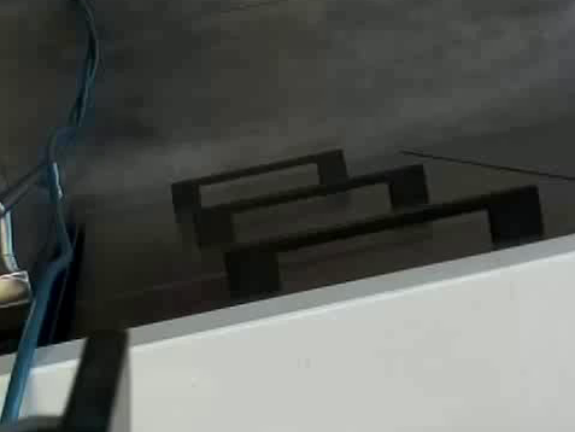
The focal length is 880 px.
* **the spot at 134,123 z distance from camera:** 1.57 m
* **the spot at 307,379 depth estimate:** 0.52 m
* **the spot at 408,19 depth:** 1.65 m
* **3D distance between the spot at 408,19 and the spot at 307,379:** 1.23 m
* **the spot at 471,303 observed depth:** 0.53 m
